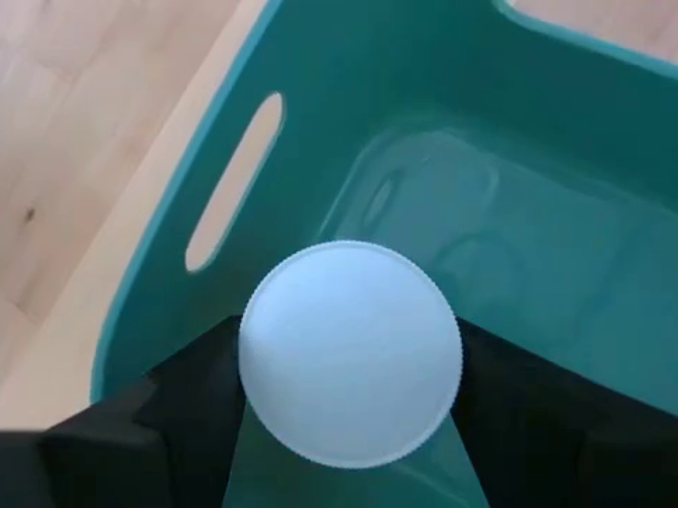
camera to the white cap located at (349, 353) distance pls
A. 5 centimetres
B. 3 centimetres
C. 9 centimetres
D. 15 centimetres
C. 9 centimetres
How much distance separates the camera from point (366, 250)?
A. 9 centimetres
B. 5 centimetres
A. 9 centimetres
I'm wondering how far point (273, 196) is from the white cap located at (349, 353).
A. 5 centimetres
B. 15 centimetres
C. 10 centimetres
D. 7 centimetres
A. 5 centimetres
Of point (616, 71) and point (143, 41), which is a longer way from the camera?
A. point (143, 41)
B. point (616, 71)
A. point (143, 41)
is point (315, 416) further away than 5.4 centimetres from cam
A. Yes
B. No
A. Yes
